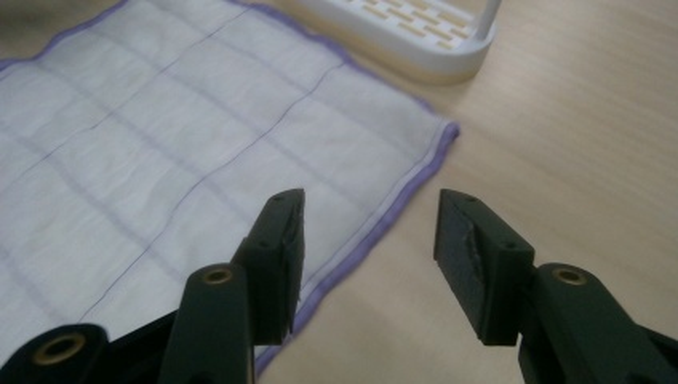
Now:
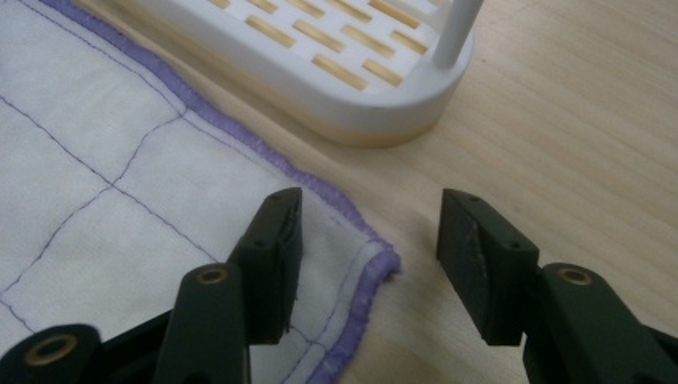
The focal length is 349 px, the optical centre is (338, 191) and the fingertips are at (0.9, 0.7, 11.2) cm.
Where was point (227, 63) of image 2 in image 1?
[364, 38]
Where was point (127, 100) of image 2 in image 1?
[311, 58]
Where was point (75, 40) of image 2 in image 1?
[282, 31]
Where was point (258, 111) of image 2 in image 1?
[380, 66]
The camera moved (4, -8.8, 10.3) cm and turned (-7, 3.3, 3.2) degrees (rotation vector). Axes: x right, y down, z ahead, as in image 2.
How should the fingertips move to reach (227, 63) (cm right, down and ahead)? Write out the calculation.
In image 1: (364, 38)
Lens distortion: small
Corrected for the turn = (364, 38) rotated by (7, -3.3, -3.2) degrees = (335, -16)
Disparity in x = 335 - 227 = 108 px
Pixels from centre = 335 - 338 = -3 px
Depth = (focal length · move right - pixels from centre · move ahead) / disparity = (349 · 4 - (-3) · 10.3) / 108 = (1396 - (-30.9)) / 108 = 1426.9 / 108 = 13.2 cm
Right of the camera = (x - centre x) · depth / focal length = (227 - 338) · 13.2 / 349 = -4.2 cm
Down from the camera = (y - centre y) · depth / focal length = (63 - 191) · 13.2 / 349 = -4.8 cm
Offset = (right, down, depth) - fingertips = (-4.2, -4.8, 13.2) - (0.9, 0.7, 11.2) = (-5.1, -5.5, 2.0) cm
Between the fingers? no
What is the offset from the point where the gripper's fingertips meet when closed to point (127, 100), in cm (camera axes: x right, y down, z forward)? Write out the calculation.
In image 1: (311, 58)
Lens distortion: small
Corrected for the turn = (311, 58) rotated by (7, -3.3, -3.2) degrees = (279, 8)
Disparity in x = 279 - 127 = 152 px
Pixels from centre = 279 - 338 = -59 px
Depth = (focal length · move right - pixels from centre · move ahead) / disparity = (349 · 4 - (-59) · 10.3) / 152 = (1396 - (-607.7)) / 152 = 2003.7 / 152 = 13.2 cm
Right of the camera = (x - centre x) · depth / focal length = (127 - 338) · 13.2 / 349 = -8.0 cm
Down from the camera = (y - centre y) · depth / focal length = (100 - 191) · 13.2 / 349 = -3.4 cm
Offset = (right, down, depth) - fingertips = (-8.0, -3.4, 13.2) - (0.9, 0.7, 11.2) = (-8.9, -4.1, 2.0) cm
Between the fingers? no
